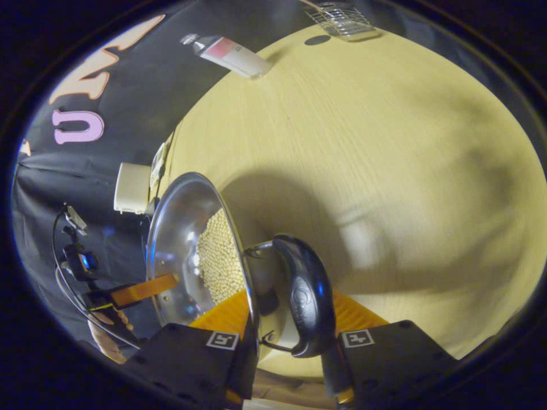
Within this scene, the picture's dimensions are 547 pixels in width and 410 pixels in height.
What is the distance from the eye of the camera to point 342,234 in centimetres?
15.5

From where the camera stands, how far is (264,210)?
220mm

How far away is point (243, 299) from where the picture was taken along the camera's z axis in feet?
0.37

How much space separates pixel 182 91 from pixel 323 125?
0.49 metres

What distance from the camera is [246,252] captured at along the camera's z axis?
0.11m

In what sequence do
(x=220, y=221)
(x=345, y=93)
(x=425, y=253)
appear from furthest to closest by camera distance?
(x=220, y=221) → (x=345, y=93) → (x=425, y=253)

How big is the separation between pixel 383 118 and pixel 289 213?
0.15 m

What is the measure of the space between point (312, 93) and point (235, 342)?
281 millimetres

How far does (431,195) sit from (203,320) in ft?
0.62

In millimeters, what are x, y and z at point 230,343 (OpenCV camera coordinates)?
(-20, 66, 55)

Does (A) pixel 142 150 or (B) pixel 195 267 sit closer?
(B) pixel 195 267

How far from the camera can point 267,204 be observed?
0.719 ft

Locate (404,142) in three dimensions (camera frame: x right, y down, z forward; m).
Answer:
(0.115, -0.065, 0.124)

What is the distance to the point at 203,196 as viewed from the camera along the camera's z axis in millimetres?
238

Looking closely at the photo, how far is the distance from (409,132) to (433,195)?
6.8cm

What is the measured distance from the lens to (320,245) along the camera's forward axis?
0.17 meters

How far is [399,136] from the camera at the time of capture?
12.7 cm

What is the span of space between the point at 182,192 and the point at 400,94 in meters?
0.31

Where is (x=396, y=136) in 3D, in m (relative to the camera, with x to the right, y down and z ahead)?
(0.111, -0.073, 0.129)

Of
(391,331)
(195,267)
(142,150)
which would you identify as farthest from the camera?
(142,150)

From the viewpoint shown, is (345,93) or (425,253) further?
(345,93)

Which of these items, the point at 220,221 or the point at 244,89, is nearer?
the point at 220,221

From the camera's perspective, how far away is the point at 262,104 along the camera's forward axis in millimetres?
256
